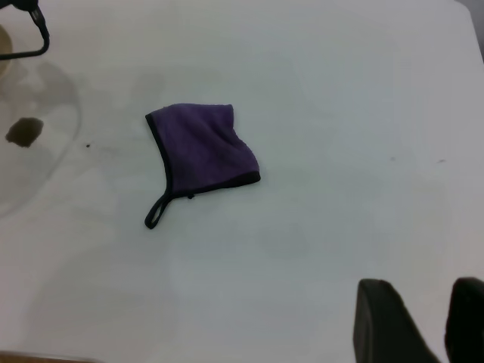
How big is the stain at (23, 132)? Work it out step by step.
Real span: about 4.1 cm
Endpoints: (14, 143), (36, 118)
Span in pixels = sqrt((36 - 14)^2 + (143 - 118)^2) = 33 px
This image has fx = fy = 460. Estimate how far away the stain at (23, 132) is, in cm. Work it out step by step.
Distance from the camera = focal length * real span / span in pixels = 460 * 4.1 / 33 = 57.2 cm
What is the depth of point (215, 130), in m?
0.573
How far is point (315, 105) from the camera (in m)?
0.606
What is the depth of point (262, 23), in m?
0.683
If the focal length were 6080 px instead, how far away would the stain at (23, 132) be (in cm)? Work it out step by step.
Distance from the camera = focal length * real span / span in pixels = 6080 * 4.1 / 33 = 755.4 cm
